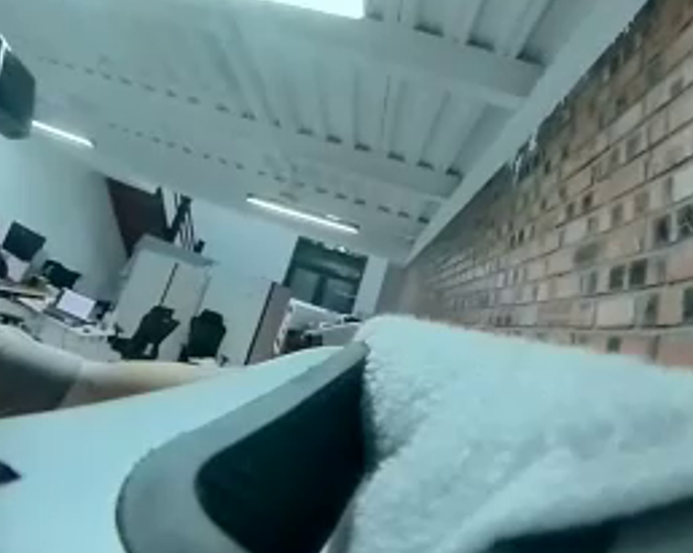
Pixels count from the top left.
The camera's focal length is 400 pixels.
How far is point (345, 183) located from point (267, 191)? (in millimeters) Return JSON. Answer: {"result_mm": 909}
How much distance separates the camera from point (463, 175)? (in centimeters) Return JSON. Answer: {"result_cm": 284.9}
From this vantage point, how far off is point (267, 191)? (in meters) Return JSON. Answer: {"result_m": 4.251}
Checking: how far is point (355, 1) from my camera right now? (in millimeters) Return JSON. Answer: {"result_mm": 896}
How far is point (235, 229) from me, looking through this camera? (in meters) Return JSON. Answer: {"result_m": 5.479}
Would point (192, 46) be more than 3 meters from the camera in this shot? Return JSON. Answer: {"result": false}
